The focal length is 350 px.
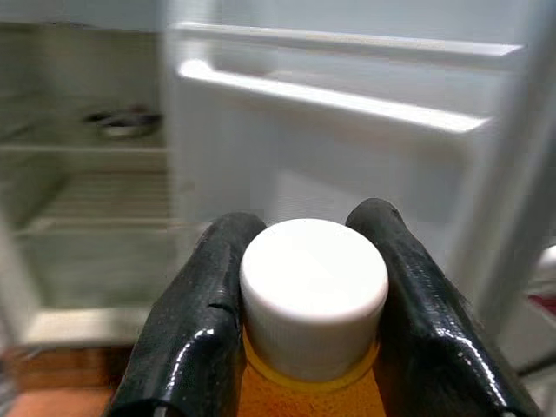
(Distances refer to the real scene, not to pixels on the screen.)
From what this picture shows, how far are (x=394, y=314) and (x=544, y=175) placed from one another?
0.20 metres

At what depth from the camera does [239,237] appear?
0.252 feet

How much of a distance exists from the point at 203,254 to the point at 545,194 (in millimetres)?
227

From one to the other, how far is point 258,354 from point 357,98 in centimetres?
22.2

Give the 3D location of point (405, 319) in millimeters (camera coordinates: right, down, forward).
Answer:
(22, 20, 60)

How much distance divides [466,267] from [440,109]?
0.11 metres

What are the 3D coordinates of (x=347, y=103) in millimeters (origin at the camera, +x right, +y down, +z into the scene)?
(51, -72, 257)

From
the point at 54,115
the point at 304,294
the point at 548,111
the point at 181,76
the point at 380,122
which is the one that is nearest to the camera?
the point at 304,294

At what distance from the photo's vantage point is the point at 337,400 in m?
0.07

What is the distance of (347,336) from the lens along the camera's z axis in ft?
0.20

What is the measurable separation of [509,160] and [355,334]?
0.606ft

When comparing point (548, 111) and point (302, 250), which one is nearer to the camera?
point (302, 250)

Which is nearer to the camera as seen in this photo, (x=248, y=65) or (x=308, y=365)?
(x=308, y=365)

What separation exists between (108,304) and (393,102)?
0.81m

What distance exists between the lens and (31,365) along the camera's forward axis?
2.556 ft

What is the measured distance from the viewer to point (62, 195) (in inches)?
32.19

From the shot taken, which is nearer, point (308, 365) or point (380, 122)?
point (308, 365)

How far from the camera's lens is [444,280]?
0.210ft

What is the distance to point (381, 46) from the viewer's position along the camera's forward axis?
230 millimetres

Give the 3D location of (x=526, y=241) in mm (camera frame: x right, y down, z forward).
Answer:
(164, 26, 230)

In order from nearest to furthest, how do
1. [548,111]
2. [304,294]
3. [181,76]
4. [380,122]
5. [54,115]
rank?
1. [304,294]
2. [548,111]
3. [380,122]
4. [181,76]
5. [54,115]

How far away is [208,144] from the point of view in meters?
0.44

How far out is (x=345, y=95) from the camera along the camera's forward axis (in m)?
0.26
